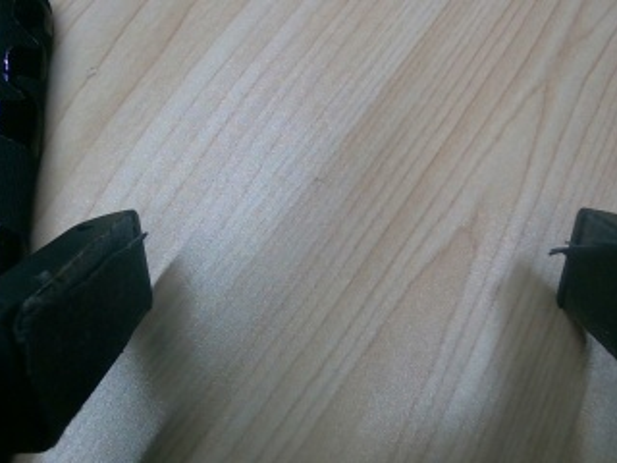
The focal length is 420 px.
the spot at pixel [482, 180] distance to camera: 105 millimetres
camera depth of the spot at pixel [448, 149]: 109 millimetres
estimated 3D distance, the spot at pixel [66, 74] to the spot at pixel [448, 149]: 110 millimetres
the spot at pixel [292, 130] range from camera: 113 millimetres
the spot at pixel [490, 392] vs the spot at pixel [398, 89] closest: The spot at pixel [490, 392]
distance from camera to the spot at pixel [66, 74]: 123 millimetres
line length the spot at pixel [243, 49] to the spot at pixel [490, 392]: 112 millimetres
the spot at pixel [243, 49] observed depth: 125 millimetres
